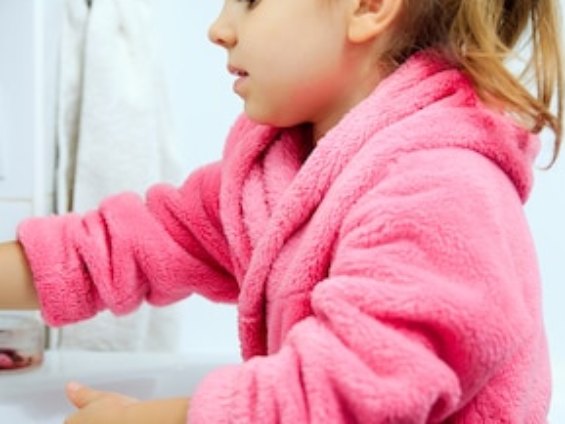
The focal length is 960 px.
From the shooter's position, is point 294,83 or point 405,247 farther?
point 294,83

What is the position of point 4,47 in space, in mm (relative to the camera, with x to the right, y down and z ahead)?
(-310, -183, 1058)

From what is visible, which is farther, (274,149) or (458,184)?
(274,149)

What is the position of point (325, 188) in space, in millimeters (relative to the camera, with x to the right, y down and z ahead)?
(32, -17, 703)

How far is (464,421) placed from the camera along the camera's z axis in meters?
0.65

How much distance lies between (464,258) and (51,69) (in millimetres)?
728

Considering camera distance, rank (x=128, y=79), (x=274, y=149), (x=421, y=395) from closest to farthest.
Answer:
1. (x=421, y=395)
2. (x=274, y=149)
3. (x=128, y=79)

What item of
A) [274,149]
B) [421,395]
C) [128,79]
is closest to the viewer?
[421,395]

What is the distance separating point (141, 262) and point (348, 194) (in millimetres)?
310

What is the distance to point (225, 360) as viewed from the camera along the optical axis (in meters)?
1.00

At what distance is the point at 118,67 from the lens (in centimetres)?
124

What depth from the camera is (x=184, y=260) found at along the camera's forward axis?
92 cm

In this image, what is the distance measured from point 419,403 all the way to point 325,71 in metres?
0.31

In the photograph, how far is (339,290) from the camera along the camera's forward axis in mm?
590

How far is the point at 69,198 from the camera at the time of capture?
4.02 ft

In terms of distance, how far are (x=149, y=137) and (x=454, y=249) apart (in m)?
0.75

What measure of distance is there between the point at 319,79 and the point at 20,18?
0.45 metres

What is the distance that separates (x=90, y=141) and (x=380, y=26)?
22.2 inches

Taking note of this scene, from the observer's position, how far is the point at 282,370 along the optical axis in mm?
574

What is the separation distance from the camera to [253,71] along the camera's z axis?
29.8 inches

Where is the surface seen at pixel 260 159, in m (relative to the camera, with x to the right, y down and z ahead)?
(-0.02, -0.05, 0.84)

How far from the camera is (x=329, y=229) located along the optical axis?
2.19 ft

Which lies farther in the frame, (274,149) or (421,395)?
(274,149)
